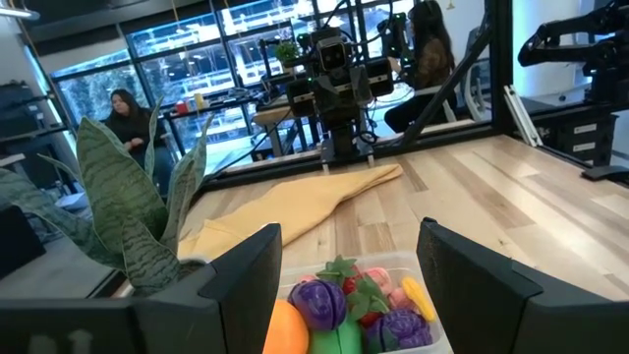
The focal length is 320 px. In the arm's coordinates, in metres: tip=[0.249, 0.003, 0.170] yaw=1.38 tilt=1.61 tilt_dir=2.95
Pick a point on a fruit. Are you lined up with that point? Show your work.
Fruit: at (317, 298)
Going straight down, the gripper lands: below the picture
Gap right in the picture ≈ -0.030 m
Gap up in the picture ≈ 0.103 m
Picture right, in the arm's axes = (cos(yaw), sin(yaw)) = (cos(1.38), sin(1.38)) = (0.190, 0.982)
Picture up, in the arm's axes = (-sin(yaw), cos(yaw)) = (-0.982, 0.190)
Move = gap right · picture right + gap up · picture up = -0.030 · (0.190, 0.982) + 0.103 · (-0.982, 0.190) = (-0.107, -0.010) m
New position = tip + move = (0.249, 0.003) + (-0.107, -0.010) = (0.142, -0.007) m
Length of the move = √((-0.107)² + (-0.010)²) = 0.107 m
Lined up (within 0.02 m)? 0.107 ≥ 0.02, so no
